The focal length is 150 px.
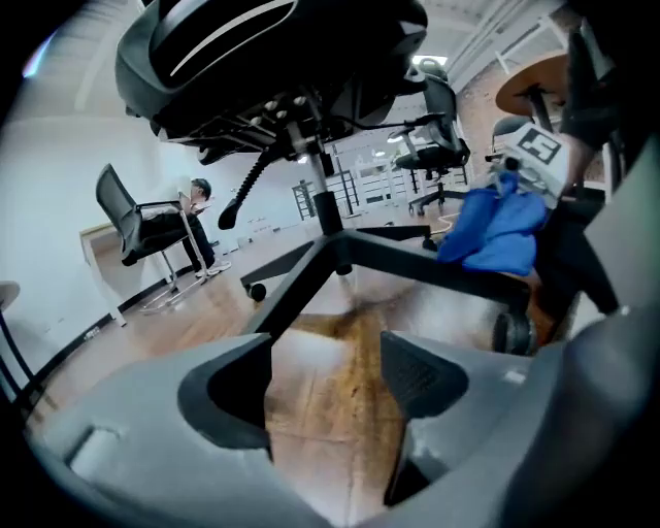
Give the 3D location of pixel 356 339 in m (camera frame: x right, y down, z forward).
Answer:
(0.045, 0.137, 0.256)

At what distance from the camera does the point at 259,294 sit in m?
0.476

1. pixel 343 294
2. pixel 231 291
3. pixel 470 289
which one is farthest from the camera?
pixel 231 291

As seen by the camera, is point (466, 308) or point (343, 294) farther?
point (343, 294)

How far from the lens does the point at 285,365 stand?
0.237 meters

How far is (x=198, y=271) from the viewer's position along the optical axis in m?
1.116

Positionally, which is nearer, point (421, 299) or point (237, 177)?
point (421, 299)

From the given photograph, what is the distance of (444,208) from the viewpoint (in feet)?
3.833

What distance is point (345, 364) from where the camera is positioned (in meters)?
0.216

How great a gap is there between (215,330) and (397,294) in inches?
20.05

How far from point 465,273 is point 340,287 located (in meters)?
0.325

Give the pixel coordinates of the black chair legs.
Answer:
(300, 292)

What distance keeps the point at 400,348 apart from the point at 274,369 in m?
0.256

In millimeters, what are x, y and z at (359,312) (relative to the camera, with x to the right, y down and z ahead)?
(61, 108, 320)

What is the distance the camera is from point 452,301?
0.853ft

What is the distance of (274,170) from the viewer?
3.401 meters

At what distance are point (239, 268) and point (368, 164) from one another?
2285 millimetres

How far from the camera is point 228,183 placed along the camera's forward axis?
8.792 ft
